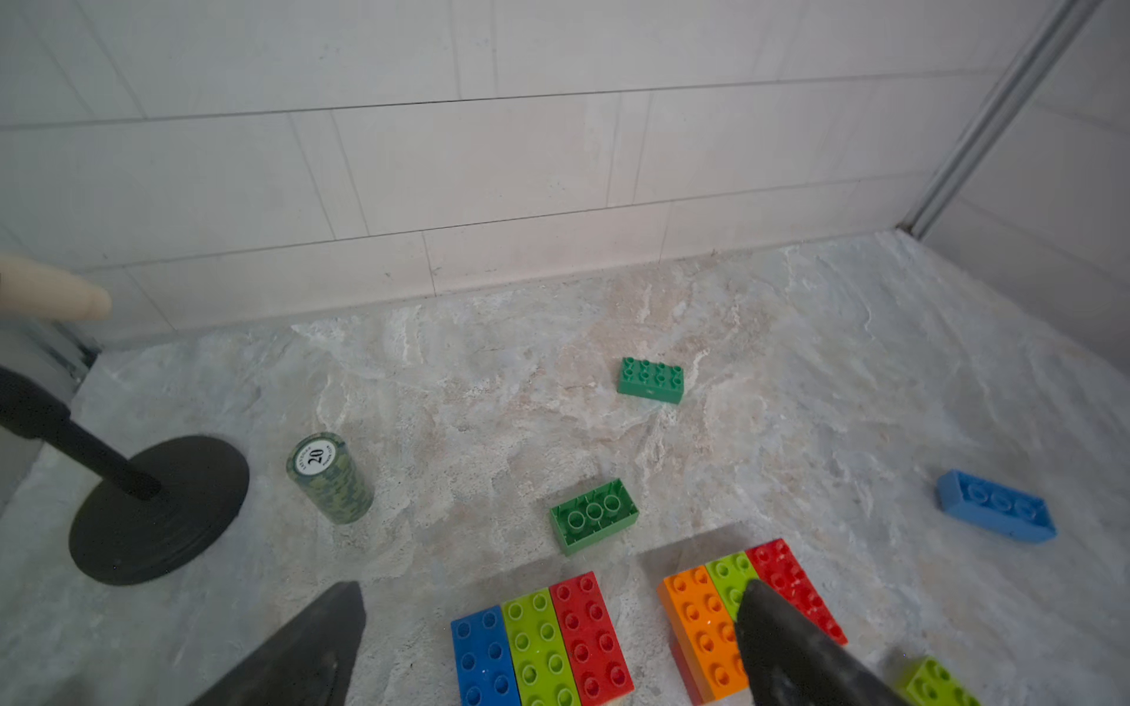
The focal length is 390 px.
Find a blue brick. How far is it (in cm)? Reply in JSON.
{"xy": [990, 506], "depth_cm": 31.5}
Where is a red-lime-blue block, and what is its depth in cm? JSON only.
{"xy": [598, 665], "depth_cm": 22.7}
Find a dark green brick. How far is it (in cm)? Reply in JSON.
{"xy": [653, 380], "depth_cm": 39.3}
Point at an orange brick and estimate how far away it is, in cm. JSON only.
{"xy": [696, 613], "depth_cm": 24.3}
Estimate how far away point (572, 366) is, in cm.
42.7
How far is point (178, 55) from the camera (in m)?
0.332
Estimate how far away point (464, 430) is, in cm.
37.1
